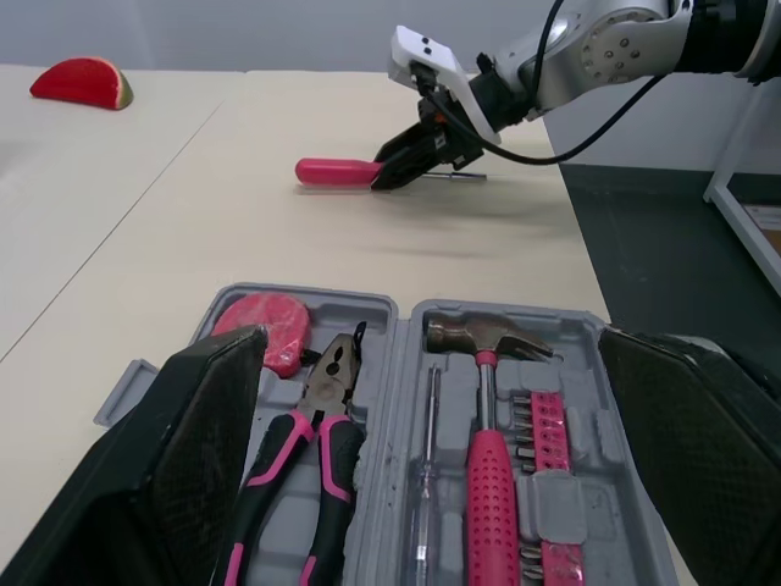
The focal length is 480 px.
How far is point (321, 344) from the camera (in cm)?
29.6
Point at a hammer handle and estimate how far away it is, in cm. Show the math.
Position in the image: (492, 519)
Edges: (468, 509), (516, 507)
Span in pixels = sqrt((516 - 468)**2 + (509 - 507)**2) = 48 px
Actual span ~ 2.1 cm
Depth = focal length * actual span / span in pixels = 480 * 2.1 / 48 = 21.0 cm
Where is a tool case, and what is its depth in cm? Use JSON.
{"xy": [714, 497], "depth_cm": 6.6}
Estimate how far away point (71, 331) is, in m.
0.31
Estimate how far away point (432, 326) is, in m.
0.29
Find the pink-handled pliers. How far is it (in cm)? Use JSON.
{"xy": [319, 414], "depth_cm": 25.1}
